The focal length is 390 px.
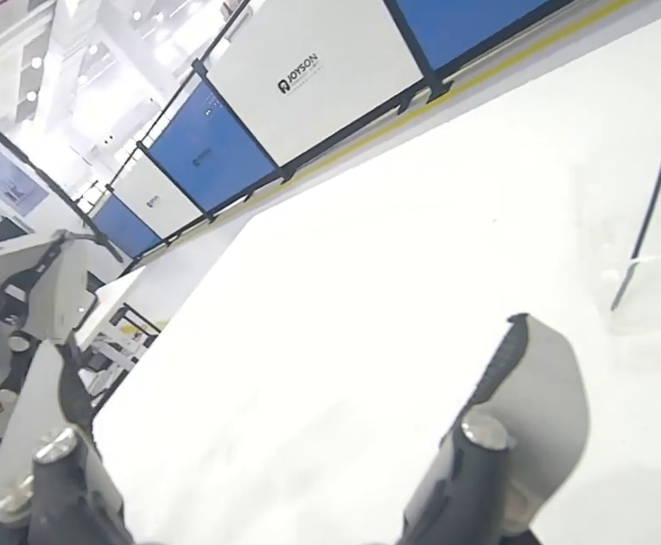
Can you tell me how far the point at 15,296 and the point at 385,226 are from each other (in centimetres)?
33.2

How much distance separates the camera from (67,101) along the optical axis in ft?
15.81

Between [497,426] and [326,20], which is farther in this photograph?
[326,20]

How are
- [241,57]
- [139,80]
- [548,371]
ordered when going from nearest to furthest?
[548,371]
[241,57]
[139,80]

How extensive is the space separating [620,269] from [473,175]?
186 mm

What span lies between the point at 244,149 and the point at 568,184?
2.64 metres

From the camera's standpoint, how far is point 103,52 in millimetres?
4899

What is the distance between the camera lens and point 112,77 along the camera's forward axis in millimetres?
5004

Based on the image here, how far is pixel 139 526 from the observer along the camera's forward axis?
320 millimetres

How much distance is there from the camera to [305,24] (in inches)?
78.77

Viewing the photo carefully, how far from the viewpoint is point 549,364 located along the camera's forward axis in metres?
0.09

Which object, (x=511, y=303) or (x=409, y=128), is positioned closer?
(x=511, y=303)

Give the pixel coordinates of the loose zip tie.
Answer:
[649,208]

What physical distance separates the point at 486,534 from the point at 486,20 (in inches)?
78.89

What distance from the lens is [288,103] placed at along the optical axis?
234.4 centimetres

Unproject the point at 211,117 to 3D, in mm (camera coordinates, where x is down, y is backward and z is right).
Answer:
(-1005, -2627, -813)

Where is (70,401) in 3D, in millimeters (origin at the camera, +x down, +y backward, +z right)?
(32, -85, -64)

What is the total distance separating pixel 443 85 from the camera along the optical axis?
1.97 meters
